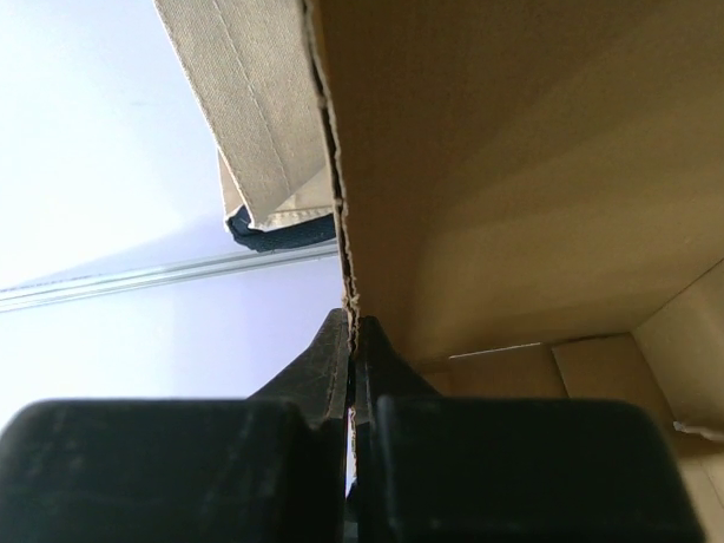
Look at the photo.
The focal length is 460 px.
Q: Tell me the distance from the viewpoint to pixel (604, 142). Reply in plain English.
A: Roughly 11.9 cm from the viewpoint.
Q: What distance is pixel (33, 26) from the camera at? Reply in plain English.
A: Looks like 45.5 cm.
Q: I need to know: is pixel (280, 164) over 15 cm from the camera? Write 1 for yes and 0 for no.
A: 1
Q: How far off is pixel (158, 320) from whoever took this picture? Reply in plain English.
A: Somewhere near 85.3 cm.
Q: how far is it pixel (461, 98) to pixel (623, 309)
Reply in plain English.
A: roughly 18.4 cm
Q: Depth to pixel (623, 309), please. Reply in plain English.
A: Maybe 23.6 cm.
